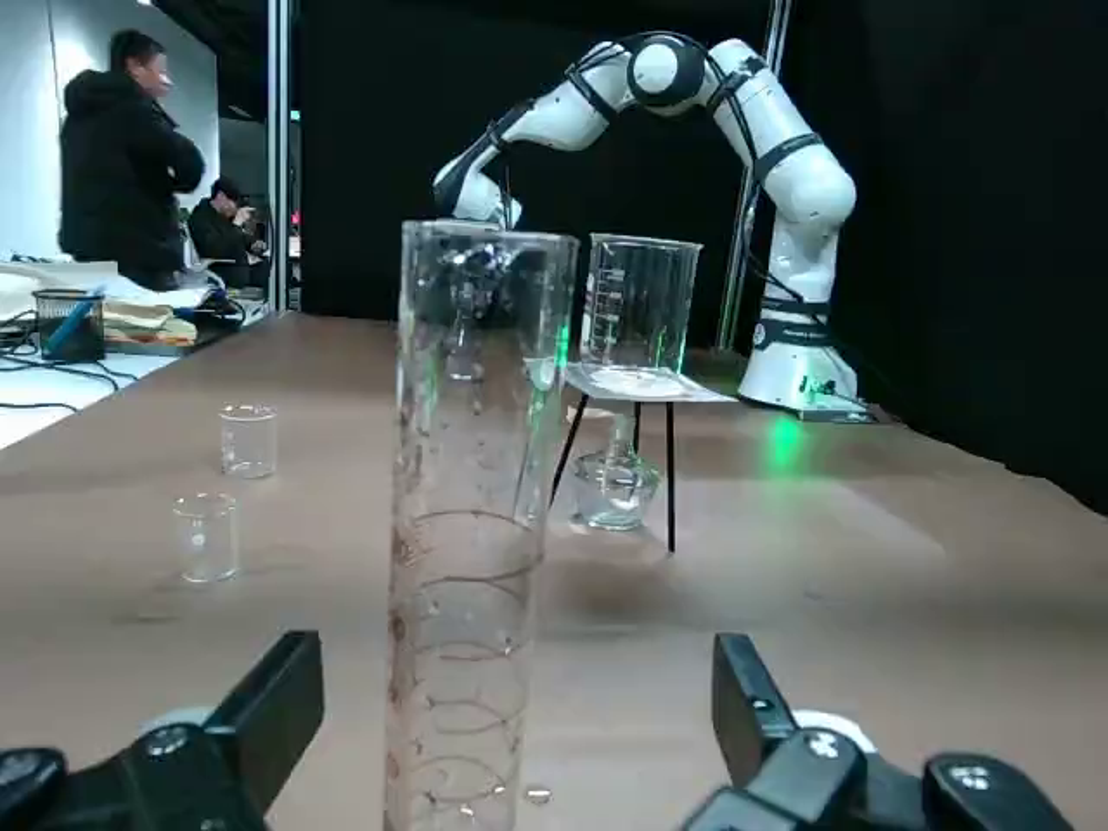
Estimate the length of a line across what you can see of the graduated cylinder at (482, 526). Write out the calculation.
Physical size ≈ 3.0 cm
Edge pixels: (392, 524), (546, 529)
Apparent size = √((546 - 392)² + (529 - 524)²) = 154 px
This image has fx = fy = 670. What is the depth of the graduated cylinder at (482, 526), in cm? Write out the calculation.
Distance = focal length · physical size / apparent size = 670 · 3.0 / 154 = 13.1 cm
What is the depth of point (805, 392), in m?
1.117
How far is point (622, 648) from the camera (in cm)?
41.6
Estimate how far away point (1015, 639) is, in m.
0.472
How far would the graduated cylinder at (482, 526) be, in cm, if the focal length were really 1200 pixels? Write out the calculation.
Distance = focal length · physical size / apparent size = 1200 · 3.0 / 154 = 23.4 cm
